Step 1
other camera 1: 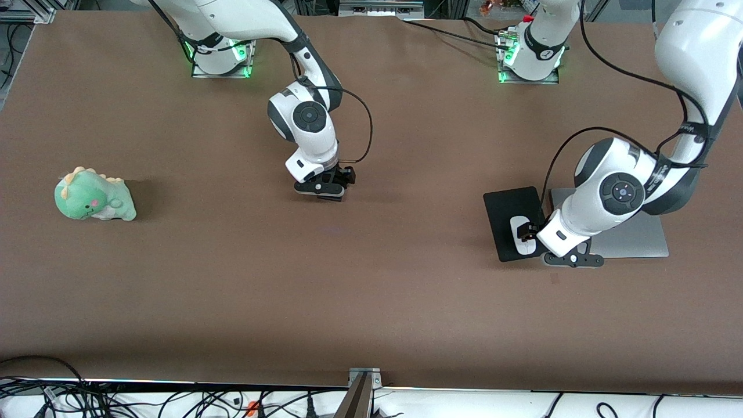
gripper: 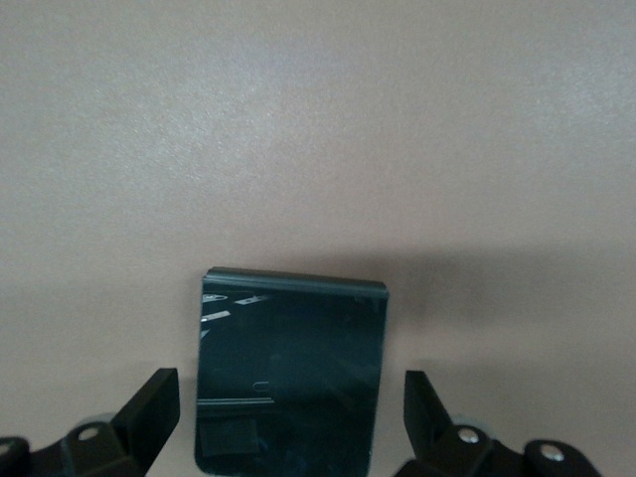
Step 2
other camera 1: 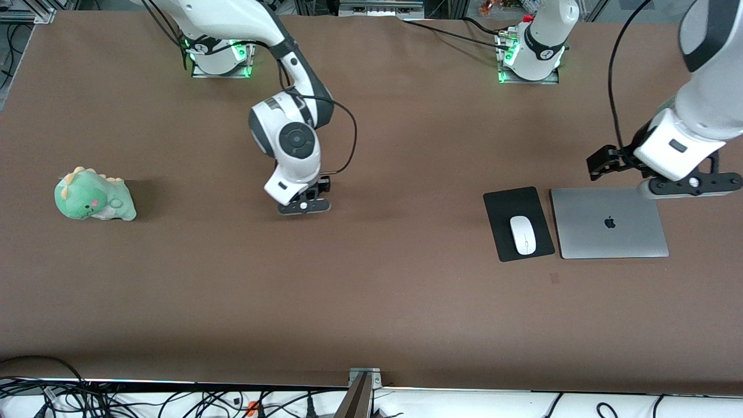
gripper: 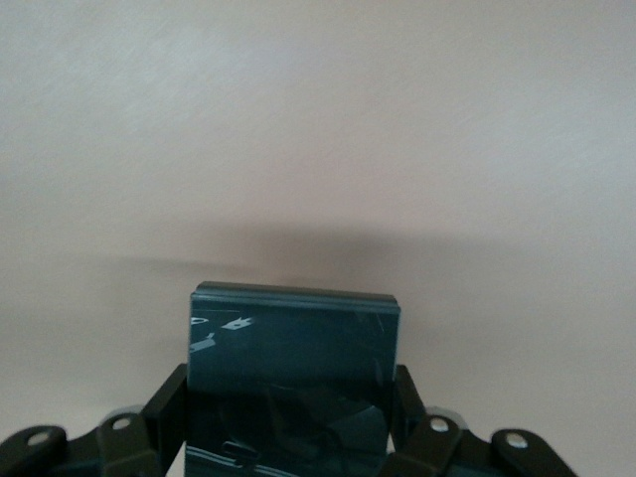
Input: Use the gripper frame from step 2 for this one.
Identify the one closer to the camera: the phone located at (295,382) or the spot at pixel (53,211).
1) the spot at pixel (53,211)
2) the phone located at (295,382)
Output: 2
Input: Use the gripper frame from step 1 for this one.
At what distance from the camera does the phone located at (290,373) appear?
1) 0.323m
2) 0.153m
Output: 2
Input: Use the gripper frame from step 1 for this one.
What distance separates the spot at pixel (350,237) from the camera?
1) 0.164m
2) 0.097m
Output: 1
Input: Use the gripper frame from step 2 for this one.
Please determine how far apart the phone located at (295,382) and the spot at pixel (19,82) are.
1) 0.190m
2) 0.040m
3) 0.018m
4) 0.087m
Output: 1
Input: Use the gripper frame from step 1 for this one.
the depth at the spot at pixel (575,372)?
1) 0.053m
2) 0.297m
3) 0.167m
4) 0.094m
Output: 3
